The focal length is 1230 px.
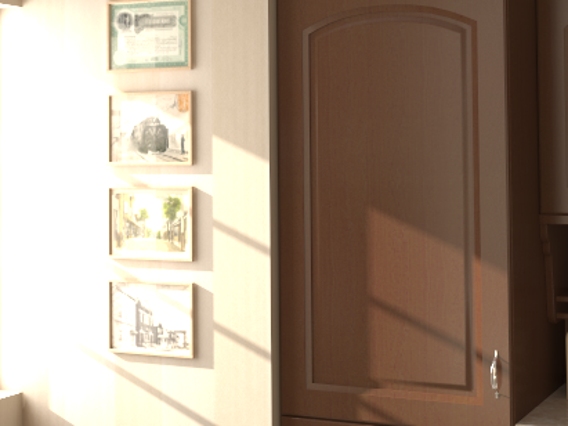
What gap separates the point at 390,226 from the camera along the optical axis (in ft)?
10.1

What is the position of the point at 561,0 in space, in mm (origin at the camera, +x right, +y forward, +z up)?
(716, 3167, 548)

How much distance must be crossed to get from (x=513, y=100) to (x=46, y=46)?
4.35 ft

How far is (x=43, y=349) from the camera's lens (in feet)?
11.4

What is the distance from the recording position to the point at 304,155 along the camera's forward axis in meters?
3.17

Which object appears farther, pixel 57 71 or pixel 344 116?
pixel 57 71

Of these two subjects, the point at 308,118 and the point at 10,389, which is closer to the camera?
the point at 308,118

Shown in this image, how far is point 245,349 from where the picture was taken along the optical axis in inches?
127

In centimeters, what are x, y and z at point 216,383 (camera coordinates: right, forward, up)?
(-18, 326, -44)

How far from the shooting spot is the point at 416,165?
305 centimetres

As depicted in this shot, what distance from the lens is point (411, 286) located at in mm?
3071

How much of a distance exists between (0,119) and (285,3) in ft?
3.08

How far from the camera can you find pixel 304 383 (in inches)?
126

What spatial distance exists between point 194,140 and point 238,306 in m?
0.45

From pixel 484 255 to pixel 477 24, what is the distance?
55 centimetres

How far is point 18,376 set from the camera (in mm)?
3526

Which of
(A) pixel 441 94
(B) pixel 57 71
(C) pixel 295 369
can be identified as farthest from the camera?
(B) pixel 57 71

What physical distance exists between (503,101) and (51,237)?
1.33 m

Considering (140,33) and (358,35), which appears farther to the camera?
(140,33)

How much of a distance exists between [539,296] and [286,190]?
2.32 ft

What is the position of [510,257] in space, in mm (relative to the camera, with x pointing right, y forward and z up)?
(537, 2968, -104)

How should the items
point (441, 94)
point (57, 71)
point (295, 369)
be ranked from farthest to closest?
point (57, 71) → point (295, 369) → point (441, 94)

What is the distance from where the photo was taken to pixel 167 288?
331 cm
